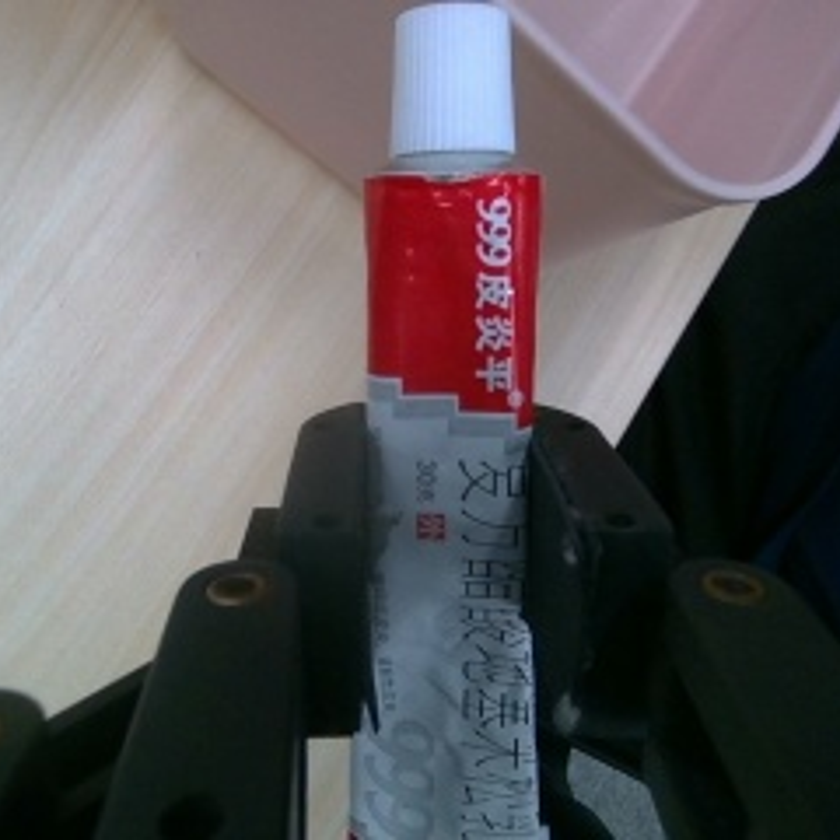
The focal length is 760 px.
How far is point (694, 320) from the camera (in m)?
0.387
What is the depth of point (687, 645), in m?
0.066
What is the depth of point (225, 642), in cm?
6.4
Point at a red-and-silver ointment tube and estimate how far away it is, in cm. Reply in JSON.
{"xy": [446, 754], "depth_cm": 9.6}
